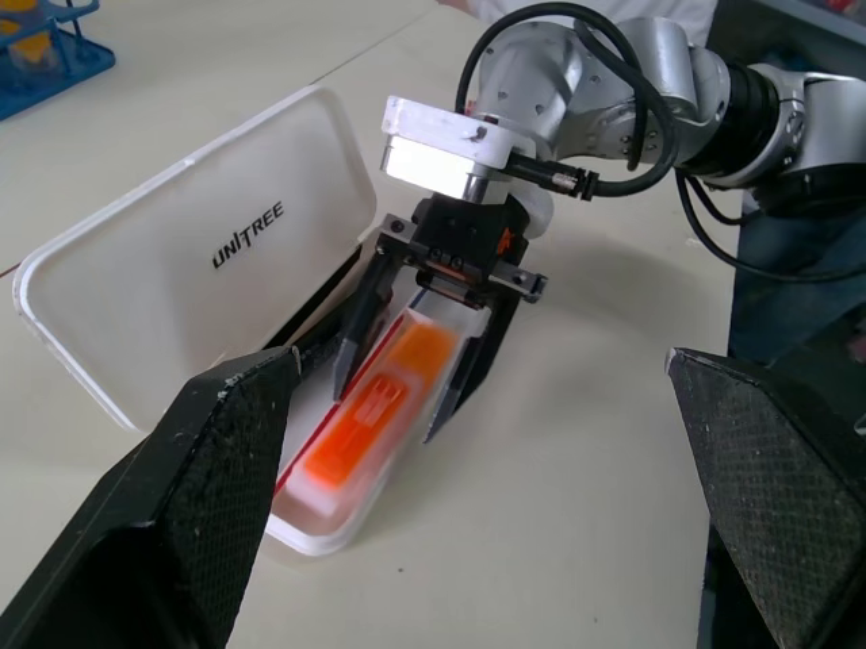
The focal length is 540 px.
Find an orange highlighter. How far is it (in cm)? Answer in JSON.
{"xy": [359, 440], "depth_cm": 25.0}
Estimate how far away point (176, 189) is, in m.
0.229
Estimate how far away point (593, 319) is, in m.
0.355
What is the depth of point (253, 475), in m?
0.077
